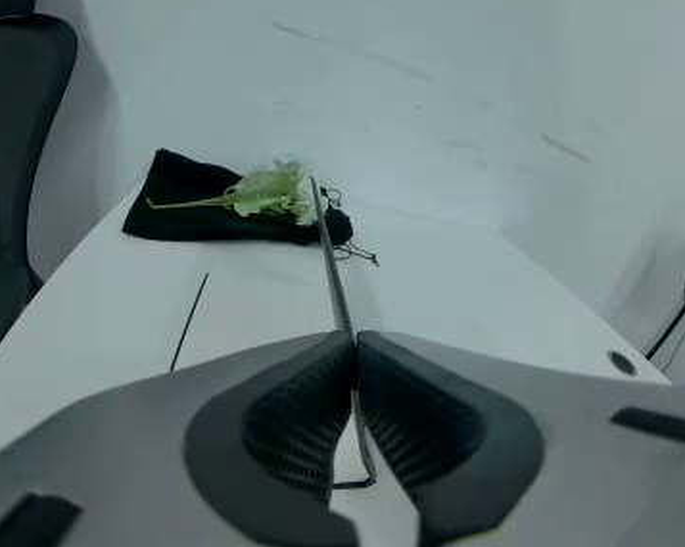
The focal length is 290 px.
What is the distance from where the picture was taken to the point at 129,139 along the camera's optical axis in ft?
1.484

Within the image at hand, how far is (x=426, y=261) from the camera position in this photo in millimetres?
526

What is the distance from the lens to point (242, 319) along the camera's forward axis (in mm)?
299

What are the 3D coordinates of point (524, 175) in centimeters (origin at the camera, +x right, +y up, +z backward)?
(51.6, 25.1, -70.3)

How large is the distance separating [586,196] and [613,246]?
0.503m

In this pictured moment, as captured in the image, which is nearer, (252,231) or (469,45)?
(252,231)

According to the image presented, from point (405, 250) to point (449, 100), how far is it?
346mm

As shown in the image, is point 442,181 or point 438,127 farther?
point 442,181

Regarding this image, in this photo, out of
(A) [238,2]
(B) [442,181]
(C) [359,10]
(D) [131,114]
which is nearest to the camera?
(A) [238,2]

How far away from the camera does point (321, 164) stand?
56.8 centimetres

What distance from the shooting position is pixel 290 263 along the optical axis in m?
0.399

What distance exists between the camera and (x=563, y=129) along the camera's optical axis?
25.03 inches

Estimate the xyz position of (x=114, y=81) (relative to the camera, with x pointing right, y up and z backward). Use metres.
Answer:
(-0.432, 0.324, -0.377)

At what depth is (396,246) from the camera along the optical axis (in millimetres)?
537

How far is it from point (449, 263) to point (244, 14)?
596 millimetres

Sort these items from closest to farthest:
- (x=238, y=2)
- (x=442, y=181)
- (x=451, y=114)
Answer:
(x=238, y=2) < (x=451, y=114) < (x=442, y=181)

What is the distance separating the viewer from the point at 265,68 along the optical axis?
16.79 inches

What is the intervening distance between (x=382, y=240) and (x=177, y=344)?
15.21 inches

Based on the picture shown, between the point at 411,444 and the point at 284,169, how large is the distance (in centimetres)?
44.0

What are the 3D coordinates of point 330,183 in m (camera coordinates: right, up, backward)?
(-0.025, 0.192, -0.602)

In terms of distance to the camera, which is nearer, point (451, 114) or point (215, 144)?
point (215, 144)

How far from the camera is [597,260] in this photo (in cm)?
109.4

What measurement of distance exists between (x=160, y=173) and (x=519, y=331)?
2.130 ft
